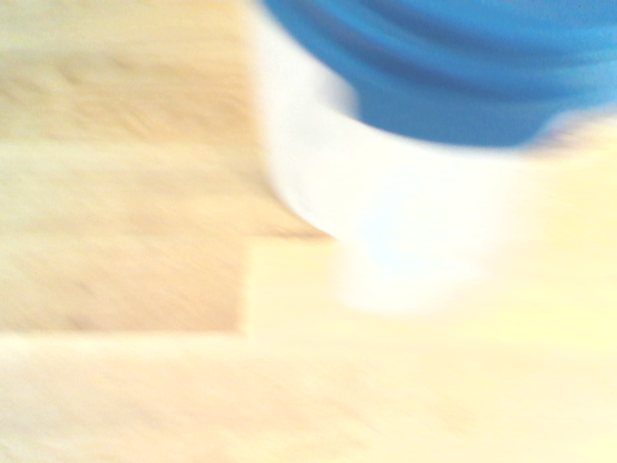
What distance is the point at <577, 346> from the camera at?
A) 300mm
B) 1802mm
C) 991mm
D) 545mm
A

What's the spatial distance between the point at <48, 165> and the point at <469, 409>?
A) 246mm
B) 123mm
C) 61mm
A

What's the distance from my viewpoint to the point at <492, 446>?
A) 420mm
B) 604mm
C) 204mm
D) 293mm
D

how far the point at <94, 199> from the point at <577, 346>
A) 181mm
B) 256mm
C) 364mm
B

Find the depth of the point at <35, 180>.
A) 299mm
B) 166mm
A

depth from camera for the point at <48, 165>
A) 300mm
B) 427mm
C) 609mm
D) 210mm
A

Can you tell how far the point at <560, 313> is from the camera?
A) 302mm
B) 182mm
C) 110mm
A

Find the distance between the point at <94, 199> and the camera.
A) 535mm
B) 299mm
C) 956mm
B

